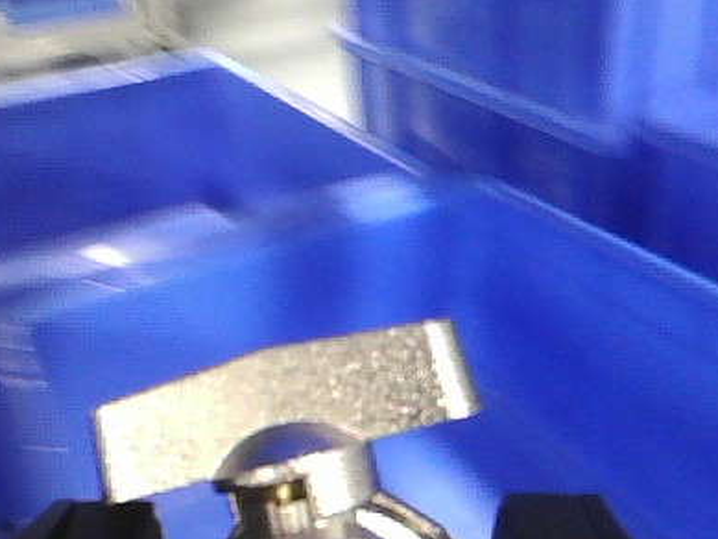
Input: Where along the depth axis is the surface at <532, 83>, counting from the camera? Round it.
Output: Around 71 centimeters
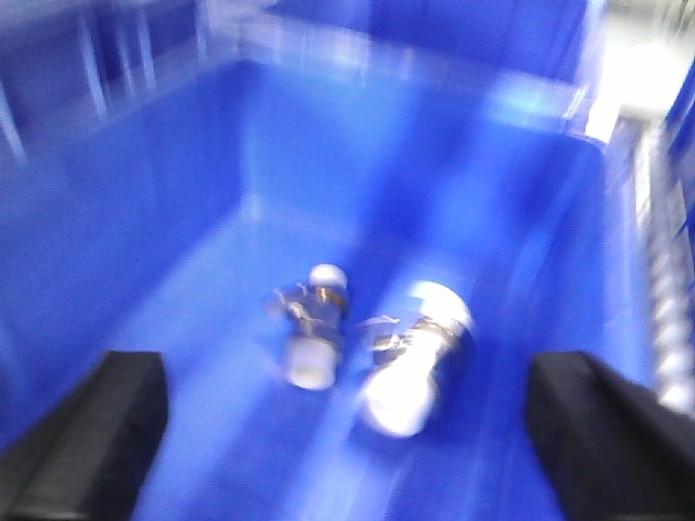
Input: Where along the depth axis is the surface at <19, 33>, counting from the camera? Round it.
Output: Around 39 centimeters
